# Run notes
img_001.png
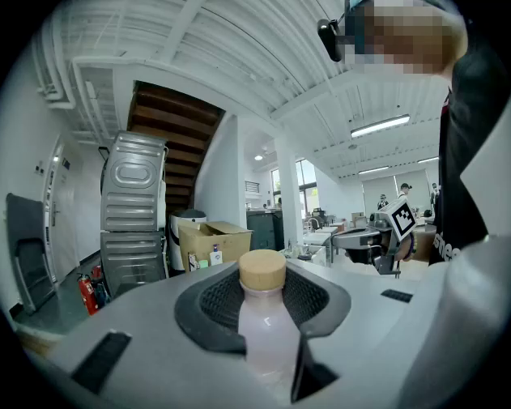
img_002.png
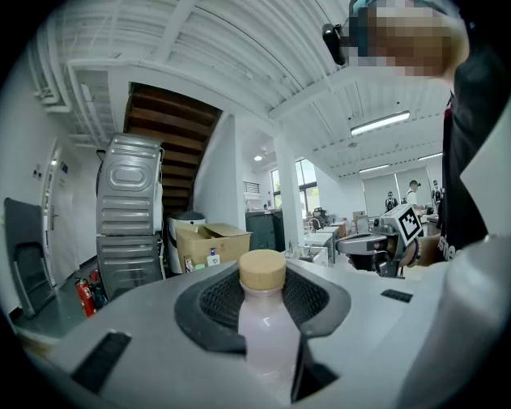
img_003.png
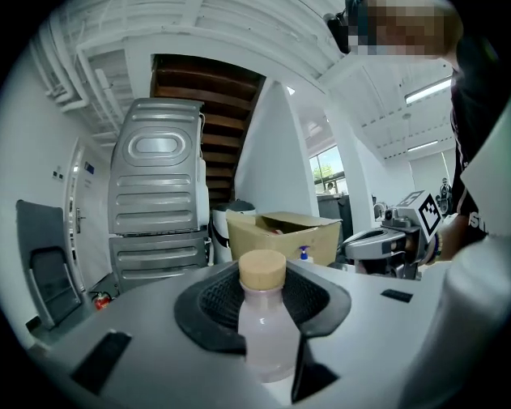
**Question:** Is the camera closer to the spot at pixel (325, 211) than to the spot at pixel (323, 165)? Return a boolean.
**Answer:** True

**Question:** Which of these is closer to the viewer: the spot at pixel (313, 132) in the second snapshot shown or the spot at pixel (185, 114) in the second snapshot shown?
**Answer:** The spot at pixel (185, 114) in the second snapshot shown

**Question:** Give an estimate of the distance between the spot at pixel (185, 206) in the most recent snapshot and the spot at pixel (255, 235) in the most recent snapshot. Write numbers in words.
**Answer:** Thirty-eight centimetres

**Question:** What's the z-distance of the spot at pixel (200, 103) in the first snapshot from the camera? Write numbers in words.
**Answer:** One hundred thirty-four centimetres

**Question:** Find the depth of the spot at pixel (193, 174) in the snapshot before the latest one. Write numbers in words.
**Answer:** Two hundred eleven centimetres

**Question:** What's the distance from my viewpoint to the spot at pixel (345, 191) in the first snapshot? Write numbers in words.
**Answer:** Five hundred fifty-two centimetres

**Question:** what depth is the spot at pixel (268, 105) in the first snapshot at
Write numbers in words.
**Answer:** One hundred sixty-one centimetres

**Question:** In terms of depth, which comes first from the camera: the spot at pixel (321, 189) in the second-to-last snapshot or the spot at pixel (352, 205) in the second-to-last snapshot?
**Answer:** The spot at pixel (352, 205) in the second-to-last snapshot

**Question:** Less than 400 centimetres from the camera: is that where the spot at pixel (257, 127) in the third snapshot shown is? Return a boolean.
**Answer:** True

